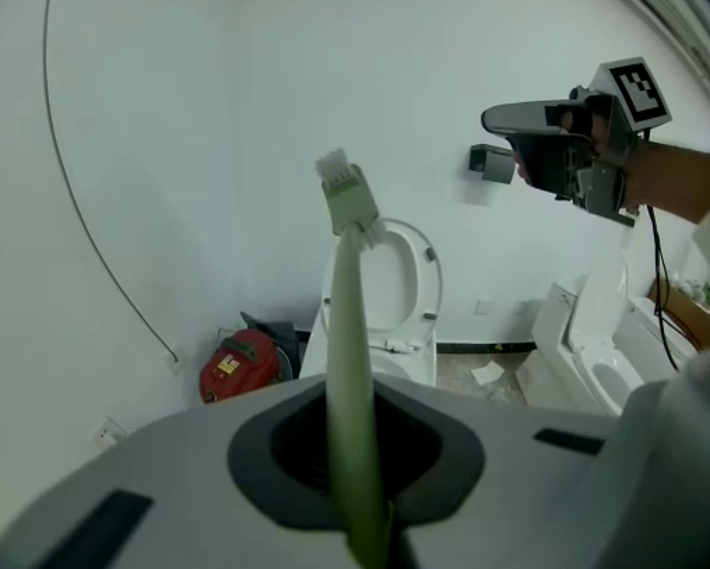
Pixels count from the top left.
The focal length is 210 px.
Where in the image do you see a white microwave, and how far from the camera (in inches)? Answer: I don't see the white microwave anywhere in the frame.
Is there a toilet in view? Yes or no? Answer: yes
